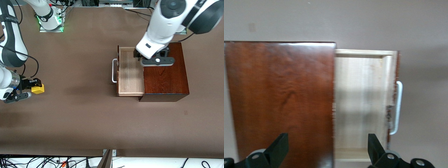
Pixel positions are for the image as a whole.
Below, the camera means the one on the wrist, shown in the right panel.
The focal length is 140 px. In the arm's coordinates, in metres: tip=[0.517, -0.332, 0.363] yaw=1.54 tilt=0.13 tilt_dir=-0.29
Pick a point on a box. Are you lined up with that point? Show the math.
Box: at (284, 98)
Spot straight below the gripper: (334, 97)
Gap right in the image ≈ -0.123 m
Gap up in the image ≈ -0.001 m
Image right, in the arm's axes = (cos(yaw), sin(yaw)) = (cos(1.54), sin(1.54)) = (0.031, 1.000)
Image up, in the arm's axes = (-sin(yaw), cos(yaw)) = (-1.000, 0.031)
Move = gap right × image right + gap up × image up = -0.123 × (0.031, 1.000) + (-0.001) × (-1.000, 0.031) = (-0.003, -0.123) m
Goal = tip + move = (0.517, -0.332) + (-0.003, -0.123) = (0.514, -0.455) m
Length of the move = √((-0.003)² + (-0.123)²) = 0.123 m
Lined up (within 0.02 m)? 0.123 ≥ 0.02, so no
